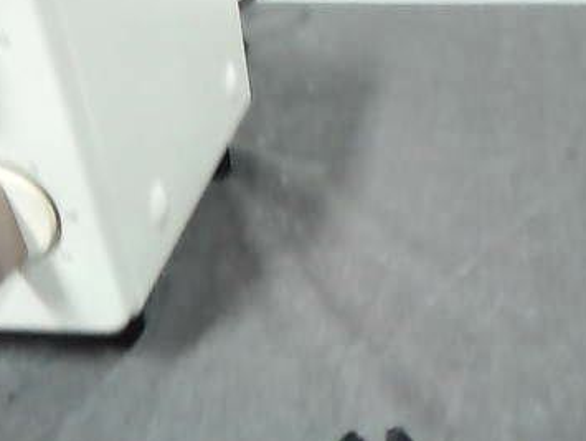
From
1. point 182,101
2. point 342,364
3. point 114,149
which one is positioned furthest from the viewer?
point 182,101

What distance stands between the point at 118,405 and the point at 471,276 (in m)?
0.163

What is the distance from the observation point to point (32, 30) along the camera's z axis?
22.3 centimetres

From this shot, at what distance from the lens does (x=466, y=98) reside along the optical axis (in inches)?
19.81

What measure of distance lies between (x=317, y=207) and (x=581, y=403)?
0.592 ft

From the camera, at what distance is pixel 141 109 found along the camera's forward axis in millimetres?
286

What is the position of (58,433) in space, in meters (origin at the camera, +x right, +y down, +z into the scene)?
(-0.086, 0.079, 0.280)

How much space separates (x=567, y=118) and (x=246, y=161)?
20.5 centimetres

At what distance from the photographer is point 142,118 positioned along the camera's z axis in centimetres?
28.8

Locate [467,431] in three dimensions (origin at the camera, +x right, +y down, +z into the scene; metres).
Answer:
(0.063, 0.077, 0.261)

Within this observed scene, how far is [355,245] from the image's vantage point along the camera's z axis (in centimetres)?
36.7

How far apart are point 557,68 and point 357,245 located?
0.262 m

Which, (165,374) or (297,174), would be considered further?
(297,174)

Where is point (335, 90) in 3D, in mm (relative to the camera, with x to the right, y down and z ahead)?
(31, -91, 531)

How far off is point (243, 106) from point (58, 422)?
0.674ft

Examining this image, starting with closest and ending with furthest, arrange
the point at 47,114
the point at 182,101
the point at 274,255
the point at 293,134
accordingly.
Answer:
1. the point at 47,114
2. the point at 182,101
3. the point at 274,255
4. the point at 293,134

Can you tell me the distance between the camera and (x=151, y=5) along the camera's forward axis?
29.5 centimetres

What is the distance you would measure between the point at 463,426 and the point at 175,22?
0.650 ft

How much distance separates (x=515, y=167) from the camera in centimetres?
41.9

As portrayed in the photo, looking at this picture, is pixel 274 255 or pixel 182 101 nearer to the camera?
pixel 182 101

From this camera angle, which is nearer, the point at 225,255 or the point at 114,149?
the point at 114,149

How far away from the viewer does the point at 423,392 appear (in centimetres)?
27.9

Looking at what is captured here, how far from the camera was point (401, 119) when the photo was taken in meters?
0.482
